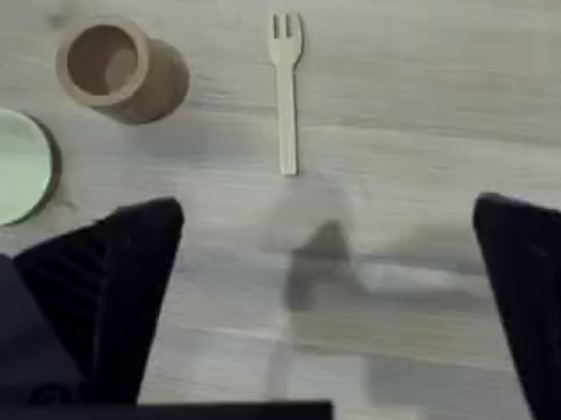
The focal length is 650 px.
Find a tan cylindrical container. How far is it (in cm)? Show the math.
Pixel: (112, 55)
Endpoints: (64, 42), (181, 101)
Span in pixels = √((181 - 64)² + (101 - 42)²) = 131 px
Physical span ≈ 8.2 cm
Distance from the camera = focal length · physical span / span in pixels = 650 · 8.2 / 131 = 40.7 cm
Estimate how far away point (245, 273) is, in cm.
42.6
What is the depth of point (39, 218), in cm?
43.9
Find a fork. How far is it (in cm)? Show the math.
Pixel: (285, 23)
Endpoints: (285, 15), (285, 174)
Span in pixels = 174 - 15 = 159 px
Physical span ≈ 11.0 cm
Distance from the camera = focal length · physical span / span in pixels = 650 · 11.0 / 159 = 45.0 cm
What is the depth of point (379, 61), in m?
0.44
